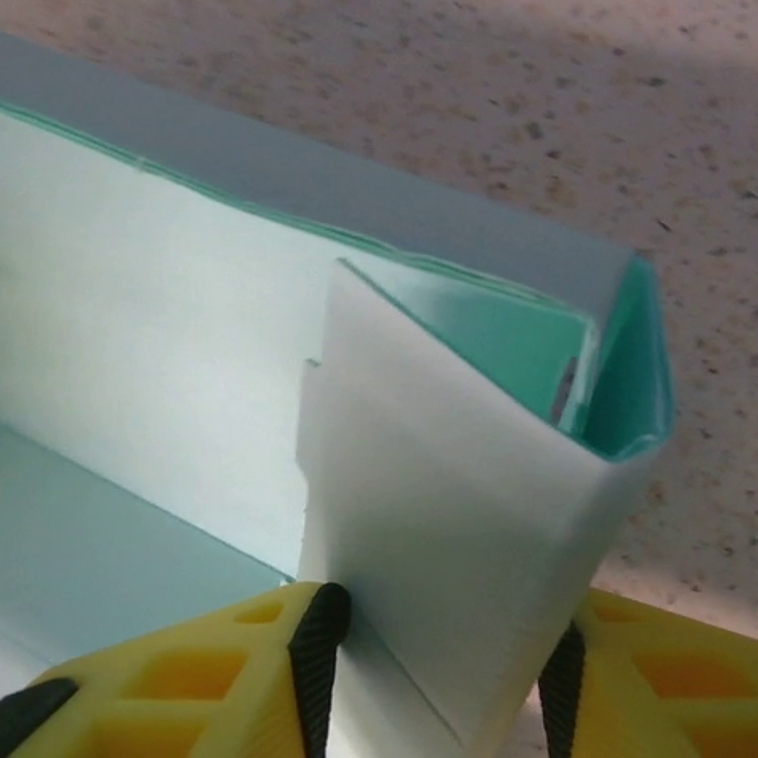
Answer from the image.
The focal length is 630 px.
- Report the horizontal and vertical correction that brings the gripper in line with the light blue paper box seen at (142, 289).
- left: 2.2 in, up: 1.4 in
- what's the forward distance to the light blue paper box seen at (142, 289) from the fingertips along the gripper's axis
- about 1.9 in
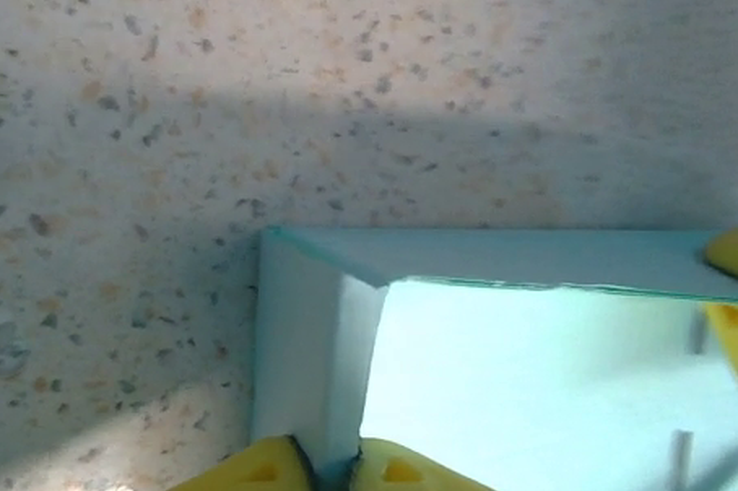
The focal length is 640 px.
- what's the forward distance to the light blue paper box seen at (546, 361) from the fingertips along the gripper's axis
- about 2.4 in
